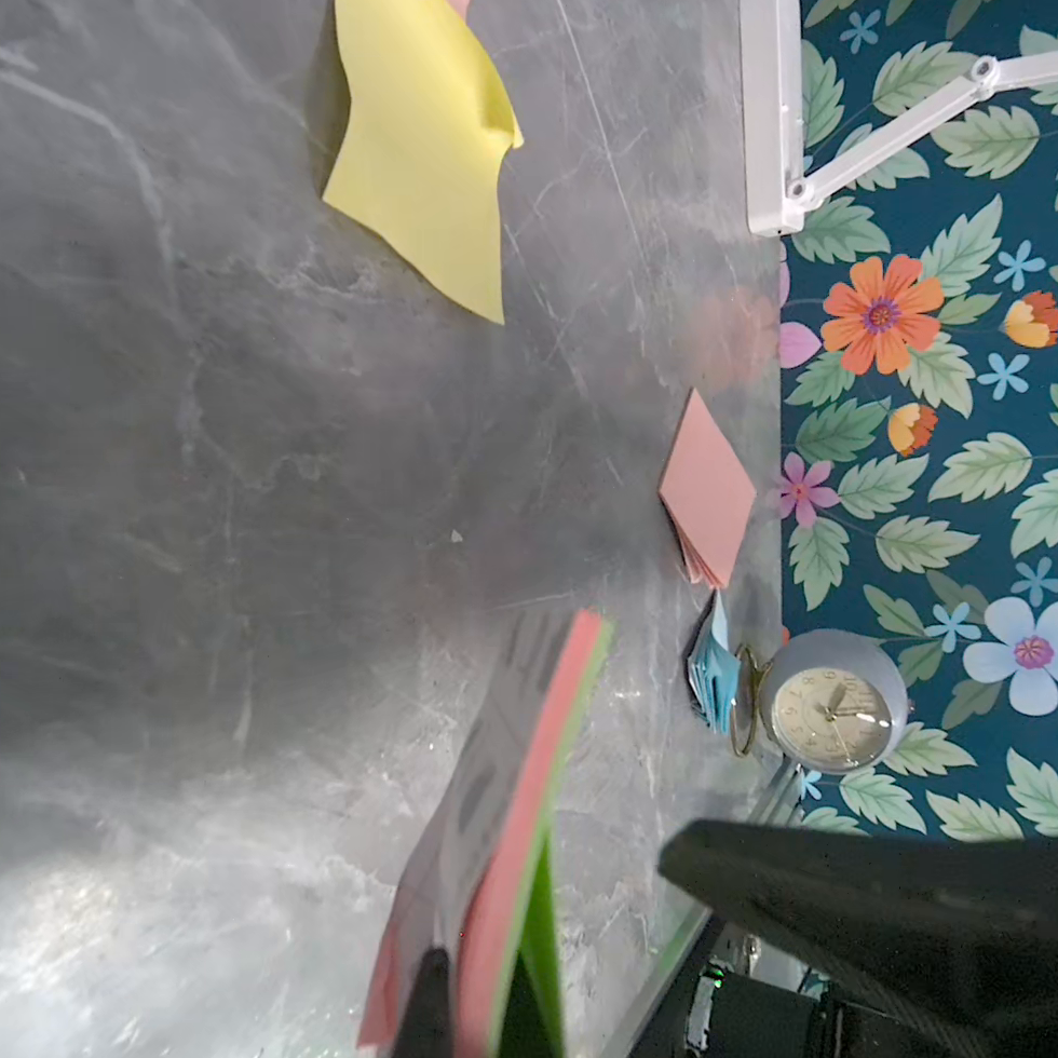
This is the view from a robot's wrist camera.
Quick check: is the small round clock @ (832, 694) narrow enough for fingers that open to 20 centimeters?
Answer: yes
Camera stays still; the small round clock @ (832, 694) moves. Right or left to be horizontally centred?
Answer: left
